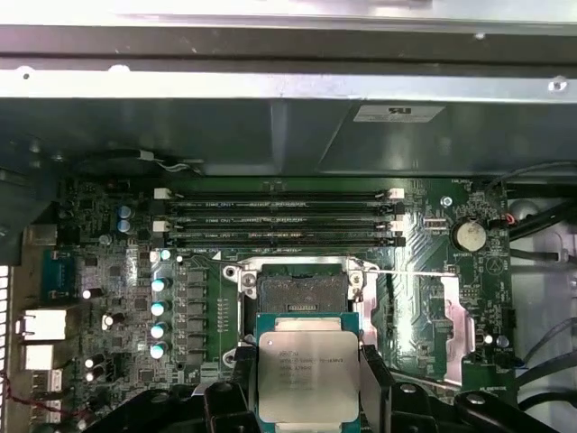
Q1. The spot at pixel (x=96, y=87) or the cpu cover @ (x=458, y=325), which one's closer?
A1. the spot at pixel (x=96, y=87)

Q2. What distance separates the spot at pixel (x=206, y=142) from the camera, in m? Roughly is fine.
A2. approximately 0.17 m

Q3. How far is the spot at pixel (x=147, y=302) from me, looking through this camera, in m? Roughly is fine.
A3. approximately 0.23 m

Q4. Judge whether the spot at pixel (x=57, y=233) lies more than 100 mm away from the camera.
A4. yes

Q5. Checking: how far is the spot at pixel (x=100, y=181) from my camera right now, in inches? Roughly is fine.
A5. approximately 9 in

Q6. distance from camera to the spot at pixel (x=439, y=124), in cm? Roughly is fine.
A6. approximately 14 cm

